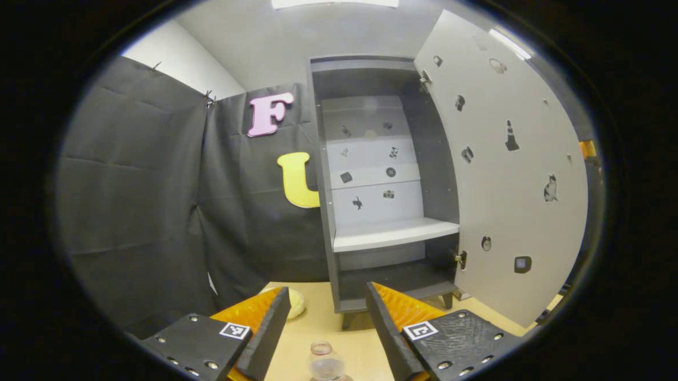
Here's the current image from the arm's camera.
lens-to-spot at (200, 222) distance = 80.5 cm
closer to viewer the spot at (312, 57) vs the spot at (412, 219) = The spot at (312, 57)
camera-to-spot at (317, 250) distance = 86.3 cm
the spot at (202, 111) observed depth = 89.6 cm
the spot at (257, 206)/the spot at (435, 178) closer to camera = The spot at (435, 178)
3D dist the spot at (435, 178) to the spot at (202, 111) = 143.1 cm
